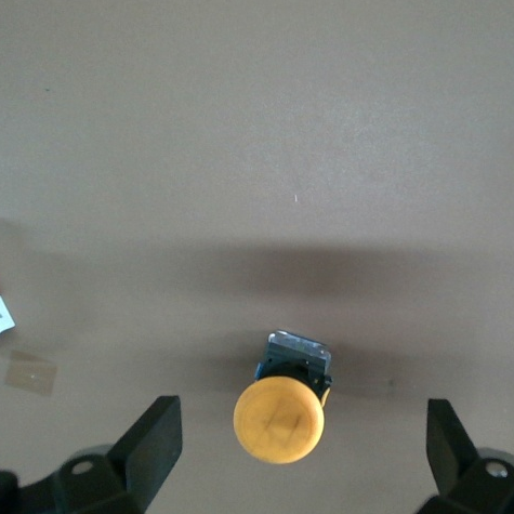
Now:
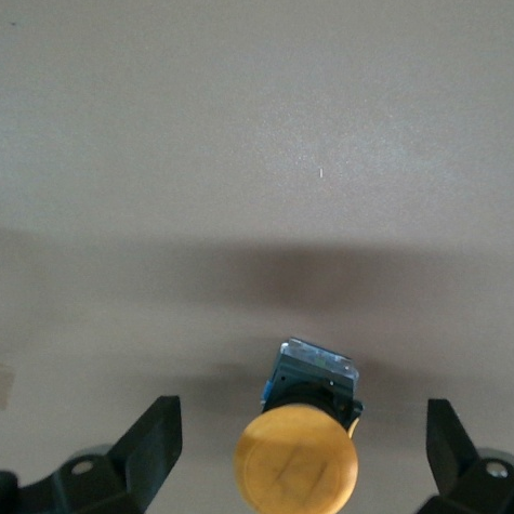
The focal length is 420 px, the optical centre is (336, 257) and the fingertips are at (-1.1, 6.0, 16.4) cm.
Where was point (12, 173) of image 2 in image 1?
[48, 207]
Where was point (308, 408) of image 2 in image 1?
[287, 378]
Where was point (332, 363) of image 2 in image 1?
[310, 348]
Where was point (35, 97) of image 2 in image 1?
[66, 147]
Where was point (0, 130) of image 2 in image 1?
[39, 174]
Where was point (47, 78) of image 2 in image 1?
[74, 131]
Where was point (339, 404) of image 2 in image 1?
[313, 377]
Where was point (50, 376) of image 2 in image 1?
[85, 367]
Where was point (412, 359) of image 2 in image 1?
[376, 343]
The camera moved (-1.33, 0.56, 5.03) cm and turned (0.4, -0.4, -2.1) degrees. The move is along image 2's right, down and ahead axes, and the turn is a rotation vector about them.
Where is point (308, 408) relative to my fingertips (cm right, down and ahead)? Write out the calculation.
In image 1: (287, 378)
Lens distortion: small
Without the rotation = (287, 378) rotated by (-0.4, 0.4, 2.1) degrees = (285, 379)
Shift in y = 379 - 408 = -29 px
Pixels from centre = 379 - 257 = 122 px
Depth = (focal length * move down - pixels from centre * move ahead) / shift = (420 * 0.56 - 122 * 5.03) / (-29) = (235.2 - 613.66) / (-29) = -378.46 / (-29) = 13.1 cm
Right of the camera = (x - centre x) * depth / focal length = (308 - 336) * 13.1 / 420 = -0.9 cm
Down from the camera = (y - centre y) * depth / focal length = (408 - 257) * 13.1 / 420 = 4.7 cm
From the fingertips = (right, down, depth) - fingertips = (-0.9, 4.7, 13.1) - (-1.1, 6.0, 16.4) = (0.2, -1.3, -3.3) cm
Would closing now pinch that exact spot? maybe
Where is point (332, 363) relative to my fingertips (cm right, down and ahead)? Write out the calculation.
In image 1: (310, 348)
Lens distortion: small
Without the rotation = (310, 348) rotated by (-0.4, 0.4, 2.1) degrees = (310, 350)
Shift in x = 310 - 332 = -22 px
Pixels from centre = 310 - 336 = -26 px
Depth = (focal length * move right - pixels from centre * move ahead) / shift = (420 * (-1.33) - (-26) * 5.03) / (-22) = (-558.6 - (-130.78)) / (-22) = -427.82 / (-22) = 19.4 cm
Right of the camera = (x - centre x) * depth / focal length = (332 - 336) * 19.4 / 420 = -0.2 cm
Down from the camera = (y - centre y) * depth / focal length = (363 - 257) * 19.4 / 420 = 4.9 cm
From the fingertips = (right, down, depth) - fingertips = (-0.2, 4.9, 19.4) - (-1.1, 6.0, 16.4) = (0.9, -1.1, 3.0) cm
Would closing now pinch that exact spot? no
